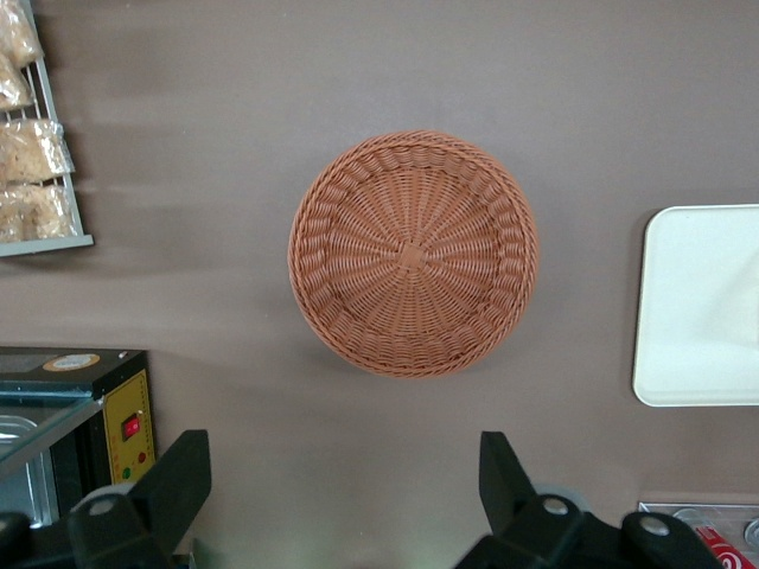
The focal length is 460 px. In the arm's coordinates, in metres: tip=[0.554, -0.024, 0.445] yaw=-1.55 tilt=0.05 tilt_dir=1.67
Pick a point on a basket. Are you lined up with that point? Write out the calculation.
Basket: at (413, 254)
Going straight down, the gripper lands at: (388, 274)
Offset right in the image ≈ 0.032 m
Offset up in the image ≈ 0.025 m
Image right, in the arm's axes = (cos(yaw), sin(yaw)) = (cos(-1.55), sin(-1.55)) = (0.021, -1.000)
Image up, in the arm's axes = (-sin(yaw), cos(yaw)) = (1.000, 0.021)
Move = offset right · image right + offset up · image up = 0.032 · (0.021, -1.000) + 0.025 · (1.000, 0.021) = (0.026, -0.031) m
New position = tip + move = (0.554, -0.024) + (0.026, -0.031) = (0.580, -0.055) m
Distance to move = √(0.026² + (-0.031)²) = 0.040 m
Lined up (within 0.02 m)? 0.040 ≥ 0.02, so no
